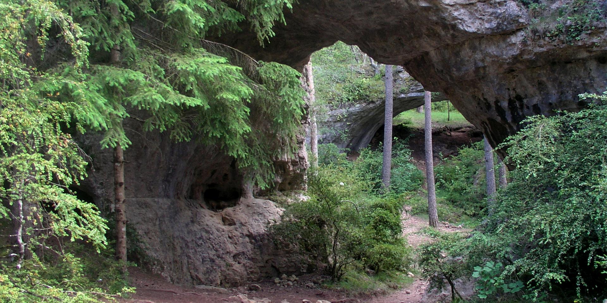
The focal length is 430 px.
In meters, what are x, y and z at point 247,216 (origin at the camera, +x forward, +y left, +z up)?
(11.77, 1.54, -1.77)

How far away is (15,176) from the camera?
14.2 ft

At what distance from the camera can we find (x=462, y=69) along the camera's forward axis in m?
8.91

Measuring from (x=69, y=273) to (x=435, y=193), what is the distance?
1894cm

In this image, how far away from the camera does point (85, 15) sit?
242 inches

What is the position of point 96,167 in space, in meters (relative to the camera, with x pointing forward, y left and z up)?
(9.25, 4.44, -0.34)

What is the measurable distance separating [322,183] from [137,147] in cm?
438

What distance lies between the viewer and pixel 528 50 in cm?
776

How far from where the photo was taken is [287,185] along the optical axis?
13508mm

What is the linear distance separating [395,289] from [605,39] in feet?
24.3

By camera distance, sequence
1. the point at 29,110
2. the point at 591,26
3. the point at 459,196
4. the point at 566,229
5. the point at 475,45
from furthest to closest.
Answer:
the point at 459,196 → the point at 475,45 → the point at 591,26 → the point at 566,229 → the point at 29,110

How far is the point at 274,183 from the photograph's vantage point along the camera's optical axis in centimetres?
1301

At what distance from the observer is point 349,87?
78.5ft

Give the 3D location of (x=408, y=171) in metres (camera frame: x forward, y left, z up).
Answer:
(23.42, -5.72, -1.07)

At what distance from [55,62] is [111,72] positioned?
1.65 metres

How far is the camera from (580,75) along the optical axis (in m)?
7.64

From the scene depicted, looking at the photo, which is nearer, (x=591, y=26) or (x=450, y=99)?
(x=591, y=26)

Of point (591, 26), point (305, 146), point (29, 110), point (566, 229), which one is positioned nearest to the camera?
point (29, 110)

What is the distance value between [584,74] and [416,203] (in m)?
12.2

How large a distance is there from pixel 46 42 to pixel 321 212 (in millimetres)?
6736

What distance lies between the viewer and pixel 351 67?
83.1ft

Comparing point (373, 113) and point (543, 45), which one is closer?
point (543, 45)
